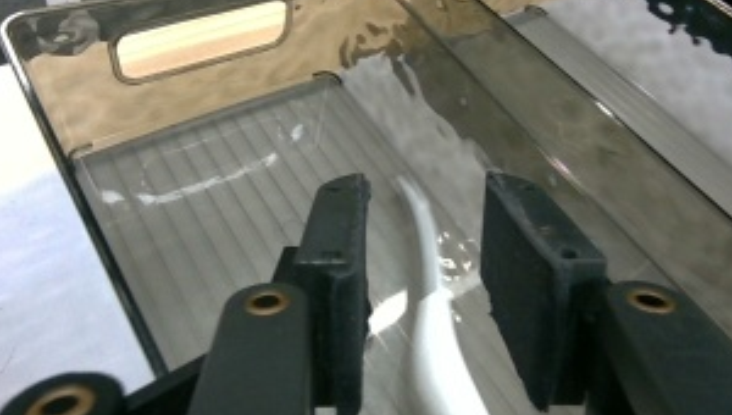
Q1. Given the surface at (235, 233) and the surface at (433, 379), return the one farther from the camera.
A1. The surface at (235, 233)

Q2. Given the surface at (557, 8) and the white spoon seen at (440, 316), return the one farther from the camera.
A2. The surface at (557, 8)

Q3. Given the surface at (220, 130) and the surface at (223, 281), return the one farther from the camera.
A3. The surface at (220, 130)

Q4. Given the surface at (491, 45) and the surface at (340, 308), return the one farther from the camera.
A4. The surface at (491, 45)

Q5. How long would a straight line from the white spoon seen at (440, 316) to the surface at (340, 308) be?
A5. About 5.9 inches

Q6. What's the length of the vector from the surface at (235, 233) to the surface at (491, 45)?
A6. About 6.0 inches

